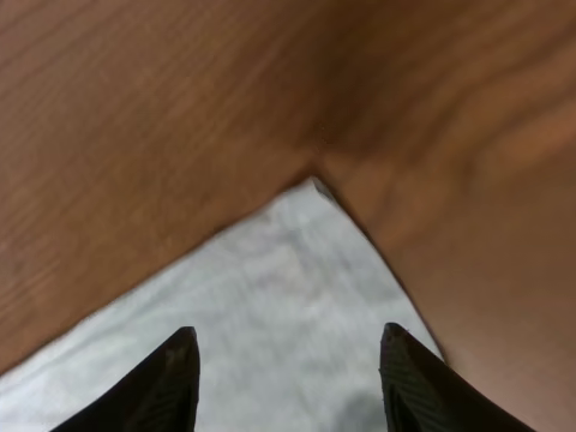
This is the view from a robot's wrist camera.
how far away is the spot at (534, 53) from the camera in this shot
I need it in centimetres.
Approximately 17.1 cm
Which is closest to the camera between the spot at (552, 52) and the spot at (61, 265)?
The spot at (552, 52)
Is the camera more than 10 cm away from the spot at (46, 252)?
Yep
